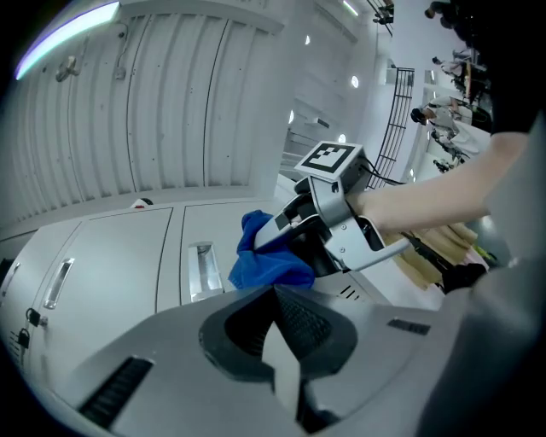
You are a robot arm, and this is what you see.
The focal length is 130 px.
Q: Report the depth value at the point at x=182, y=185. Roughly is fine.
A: I'd estimate 45 in.
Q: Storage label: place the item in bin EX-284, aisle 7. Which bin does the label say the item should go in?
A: Bin EX-284.
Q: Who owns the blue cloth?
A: The photo can't show who owns it.
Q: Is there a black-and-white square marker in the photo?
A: Yes, there is.
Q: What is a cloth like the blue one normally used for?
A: Wiping and cleaning surfaces.
